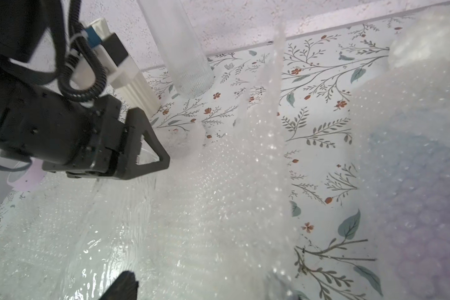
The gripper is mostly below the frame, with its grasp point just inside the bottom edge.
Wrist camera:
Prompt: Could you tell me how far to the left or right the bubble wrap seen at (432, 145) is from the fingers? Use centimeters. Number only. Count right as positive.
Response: 16.9

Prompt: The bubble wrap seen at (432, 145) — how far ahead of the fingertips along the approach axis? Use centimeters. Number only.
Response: 8.3

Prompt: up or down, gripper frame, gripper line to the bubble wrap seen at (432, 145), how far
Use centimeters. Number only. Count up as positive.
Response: 2.9

